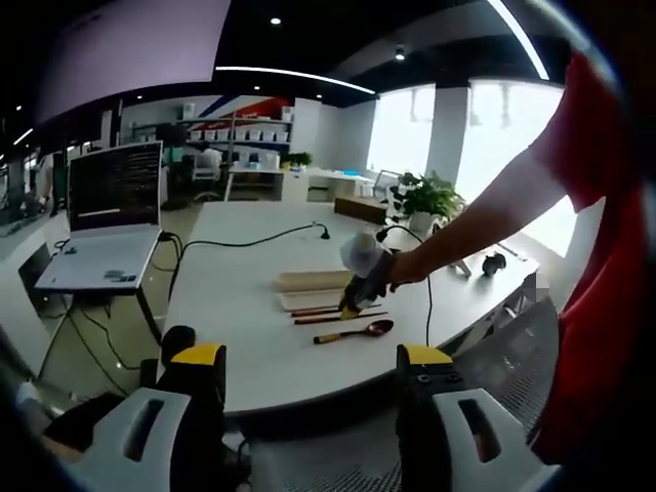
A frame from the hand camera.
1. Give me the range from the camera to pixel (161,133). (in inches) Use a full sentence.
From the lens, pixel (161,133) is about 142.8 in away.
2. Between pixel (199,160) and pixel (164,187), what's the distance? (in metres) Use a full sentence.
The distance of pixel (199,160) from pixel (164,187) is about 1.156 m.
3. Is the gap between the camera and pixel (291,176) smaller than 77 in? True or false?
False.
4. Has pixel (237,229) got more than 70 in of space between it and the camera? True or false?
False.
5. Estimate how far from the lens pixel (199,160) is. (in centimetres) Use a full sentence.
Pixel (199,160) appears at a camera distance of 455.9 cm.
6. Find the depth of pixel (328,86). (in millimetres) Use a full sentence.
Pixel (328,86) is at a depth of 4915 mm.
